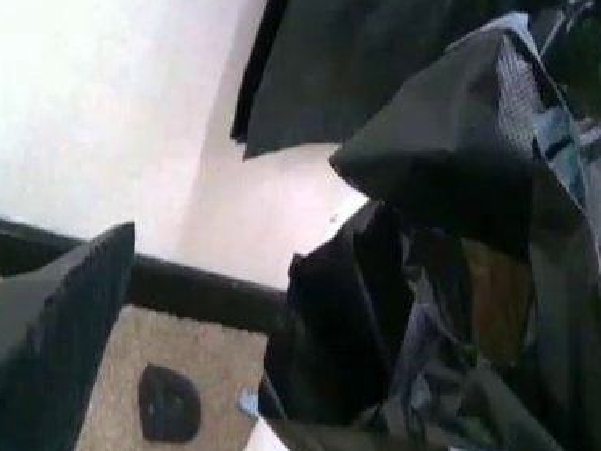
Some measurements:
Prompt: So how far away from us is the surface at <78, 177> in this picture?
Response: The camera is 440 millimeters from the surface at <78, 177>.

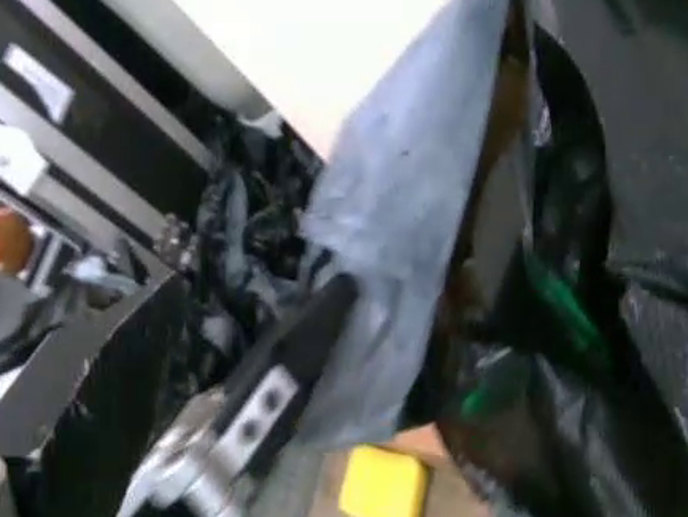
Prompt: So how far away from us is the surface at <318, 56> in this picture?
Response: The camera is 606 millimeters from the surface at <318, 56>.

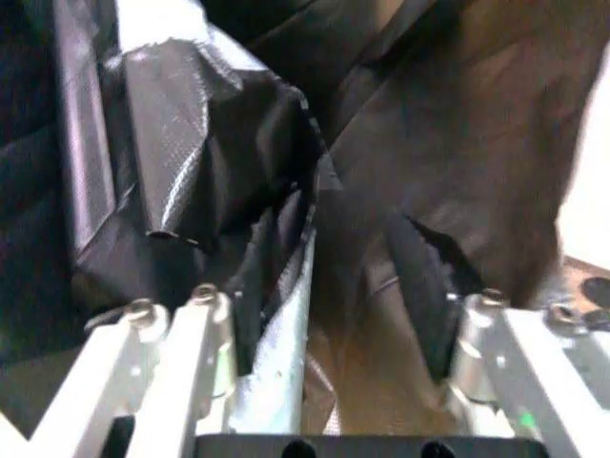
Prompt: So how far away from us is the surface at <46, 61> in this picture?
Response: The camera is 113 millimeters from the surface at <46, 61>.

